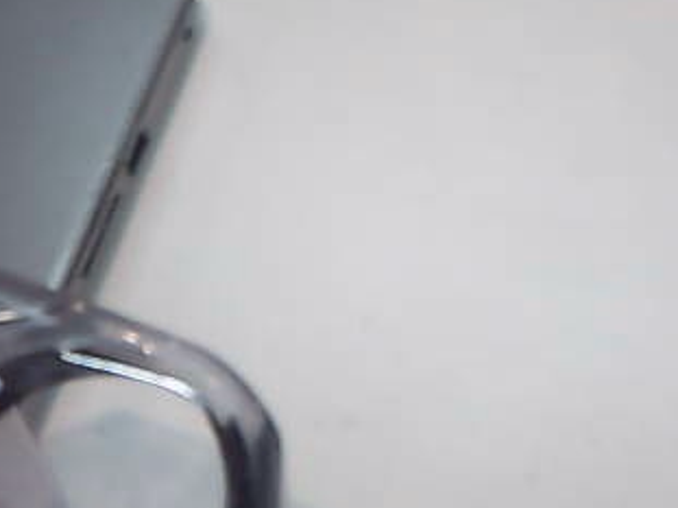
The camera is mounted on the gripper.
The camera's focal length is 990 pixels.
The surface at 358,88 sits 0.29 m from the camera.
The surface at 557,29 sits 0.29 m from the camera.
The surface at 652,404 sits 0.22 m from the camera.
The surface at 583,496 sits 0.22 m from the camera.
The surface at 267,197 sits 0.27 m from the camera.
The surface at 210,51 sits 0.30 m from the camera.
